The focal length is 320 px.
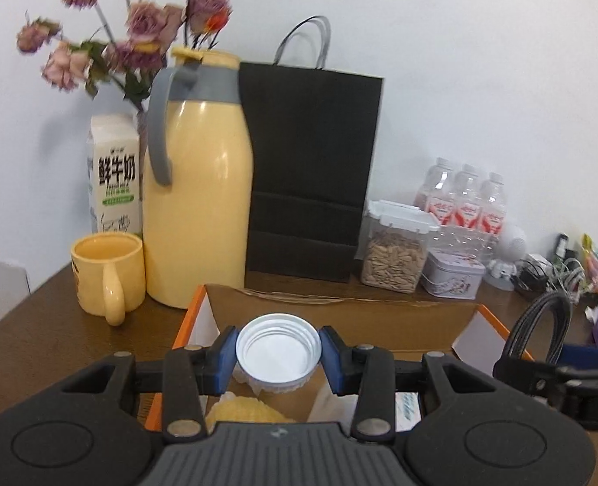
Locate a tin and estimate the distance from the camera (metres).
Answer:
(451, 275), 0.503 metres

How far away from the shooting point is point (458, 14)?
0.464 metres

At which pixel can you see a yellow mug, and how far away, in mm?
(107, 275), 298 mm

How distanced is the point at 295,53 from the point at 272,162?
0.221 m

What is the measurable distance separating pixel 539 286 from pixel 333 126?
1.846ft

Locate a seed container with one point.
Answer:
(395, 251)

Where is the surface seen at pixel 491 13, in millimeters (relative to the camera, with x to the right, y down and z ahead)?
(406, -478, 454)

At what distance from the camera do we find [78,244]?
338mm

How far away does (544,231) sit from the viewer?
619mm

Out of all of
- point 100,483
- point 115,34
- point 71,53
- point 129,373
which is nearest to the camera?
point 100,483

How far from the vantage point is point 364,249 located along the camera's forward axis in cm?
55.4

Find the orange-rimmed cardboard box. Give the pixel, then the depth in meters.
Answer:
(343, 311), 0.332 meters

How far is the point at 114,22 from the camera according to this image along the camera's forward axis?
1.514 feet

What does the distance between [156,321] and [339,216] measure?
30.1 cm

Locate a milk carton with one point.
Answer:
(115, 177)

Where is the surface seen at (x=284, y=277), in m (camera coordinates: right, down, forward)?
(-0.024, 0.055, 0.514)

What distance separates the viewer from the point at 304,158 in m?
0.469

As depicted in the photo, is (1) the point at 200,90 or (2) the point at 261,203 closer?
(1) the point at 200,90

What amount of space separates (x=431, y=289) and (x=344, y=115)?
0.316 metres

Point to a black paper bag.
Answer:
[308, 173]

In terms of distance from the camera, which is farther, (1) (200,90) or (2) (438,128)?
(2) (438,128)

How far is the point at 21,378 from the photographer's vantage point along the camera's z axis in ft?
0.681

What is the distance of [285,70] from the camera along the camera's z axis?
43.2cm
